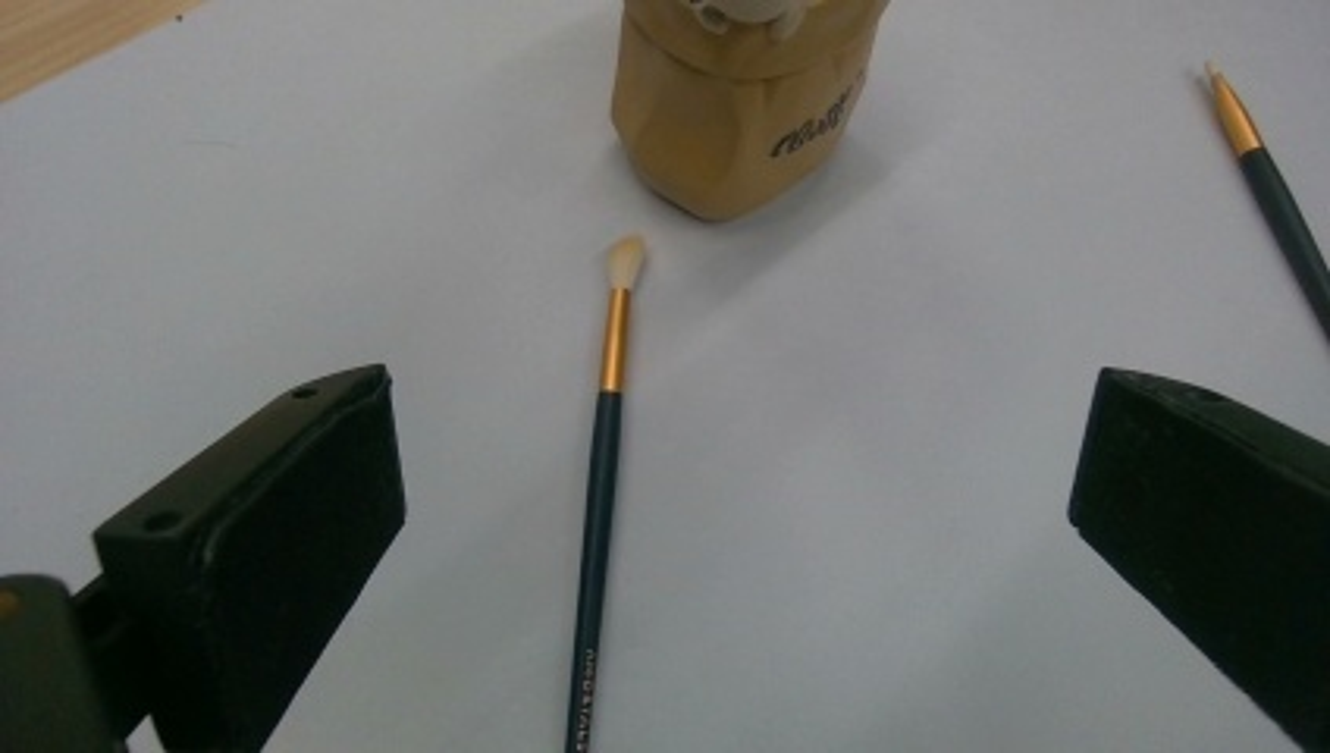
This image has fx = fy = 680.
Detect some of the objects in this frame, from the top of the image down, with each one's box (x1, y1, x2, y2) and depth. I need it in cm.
brown cardboard container: [612, 0, 888, 220], 19.2 cm
paintbrush: [1208, 63, 1330, 336], 23.5 cm
paintbrush: [565, 235, 646, 753], 22.4 cm

